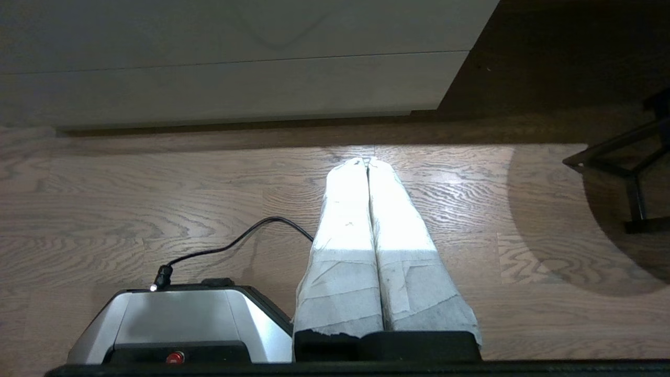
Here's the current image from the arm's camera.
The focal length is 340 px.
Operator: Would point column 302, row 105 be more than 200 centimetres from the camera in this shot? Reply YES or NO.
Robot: NO
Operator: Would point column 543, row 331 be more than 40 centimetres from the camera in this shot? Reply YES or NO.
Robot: YES
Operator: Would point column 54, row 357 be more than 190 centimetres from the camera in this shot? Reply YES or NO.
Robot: NO
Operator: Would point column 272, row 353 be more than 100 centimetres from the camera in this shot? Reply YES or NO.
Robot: NO
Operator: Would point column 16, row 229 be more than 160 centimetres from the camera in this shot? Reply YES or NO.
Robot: NO
